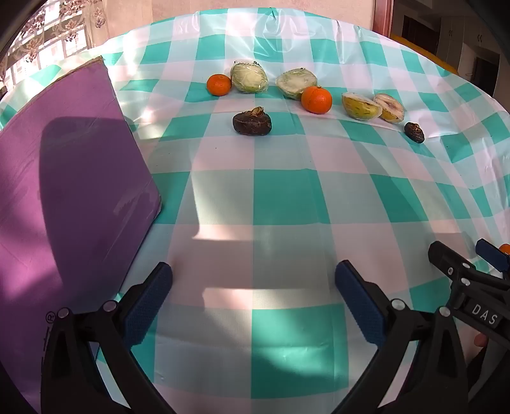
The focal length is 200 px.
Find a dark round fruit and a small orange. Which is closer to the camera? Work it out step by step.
Dark round fruit: pixel (250, 122), depth ≈ 18.6 cm
Small orange: pixel (316, 99), depth ≈ 21.9 cm
Depths: 18.6 < 21.9
Closer: dark round fruit
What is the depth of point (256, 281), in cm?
11.1
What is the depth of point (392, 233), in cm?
12.8
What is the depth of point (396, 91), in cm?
25.3
